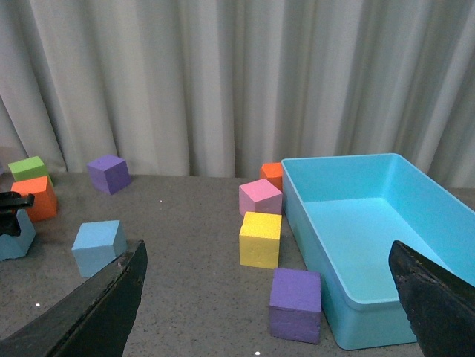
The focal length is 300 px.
- how far do I still have to push forward to be even with the purple cube at pixel (295, 295)
A) 156 mm
B) 299 mm
C) 81 mm
D) 42 mm
- A) 156 mm
- I want to point straight at the purple cube at pixel (295, 295). In my camera view, up or down?
A) down
B) up
- A) down
- I'm aiming for the purple cube at pixel (295, 295): left or right from here?
A) left
B) right
- B) right
